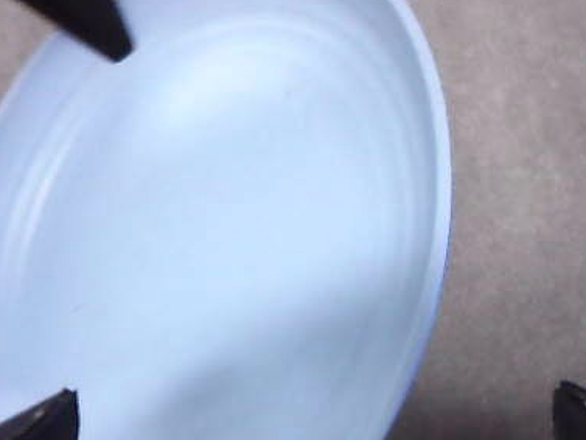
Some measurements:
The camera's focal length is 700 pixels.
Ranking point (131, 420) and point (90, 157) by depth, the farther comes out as point (90, 157).
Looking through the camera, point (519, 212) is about 32.0cm away.
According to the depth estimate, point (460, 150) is 34.6cm from the camera.
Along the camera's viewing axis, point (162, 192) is 24.5cm out.
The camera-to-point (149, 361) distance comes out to 22.9cm.
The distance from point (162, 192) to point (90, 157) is 3.2cm.
